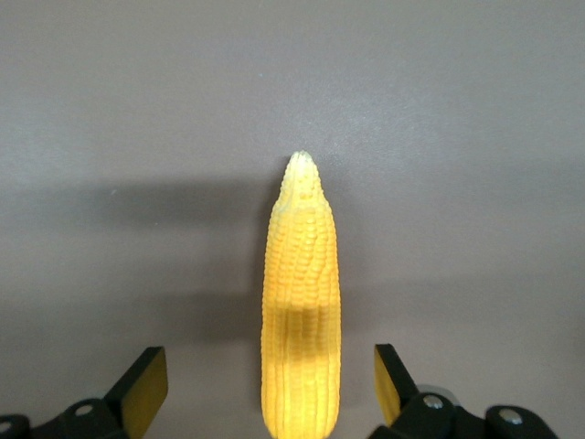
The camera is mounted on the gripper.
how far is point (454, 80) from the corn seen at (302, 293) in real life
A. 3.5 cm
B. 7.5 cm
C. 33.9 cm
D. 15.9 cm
D. 15.9 cm
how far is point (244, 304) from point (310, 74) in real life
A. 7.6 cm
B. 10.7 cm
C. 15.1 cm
C. 15.1 cm
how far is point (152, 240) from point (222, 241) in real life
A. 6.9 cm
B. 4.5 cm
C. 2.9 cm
B. 4.5 cm
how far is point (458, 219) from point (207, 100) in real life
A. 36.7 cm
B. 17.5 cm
B. 17.5 cm
